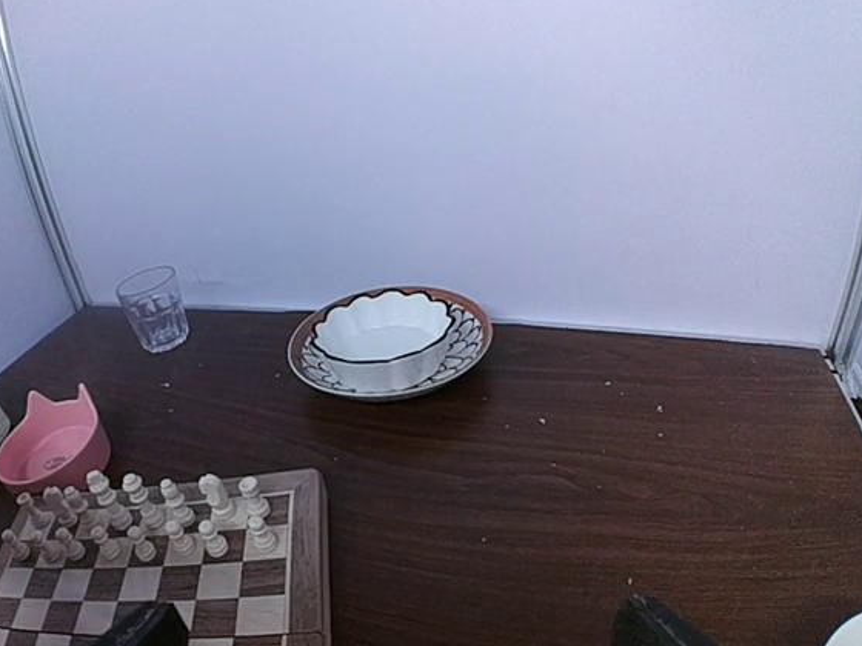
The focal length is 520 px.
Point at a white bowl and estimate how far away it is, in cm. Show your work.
Position in the image: (380, 340)
Endpoints: (313, 340), (448, 340)
Span in the image = 448 - 313 = 135 px
Actual span: about 13.3 cm
Distance = focal length * actual span / span in the image = 520 * 13.3 / 135 = 51.2 cm
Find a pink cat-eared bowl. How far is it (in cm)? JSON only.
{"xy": [60, 443], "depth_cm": 48.1}
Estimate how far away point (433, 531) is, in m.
0.363
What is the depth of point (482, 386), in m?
0.499
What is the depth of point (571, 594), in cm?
30.0
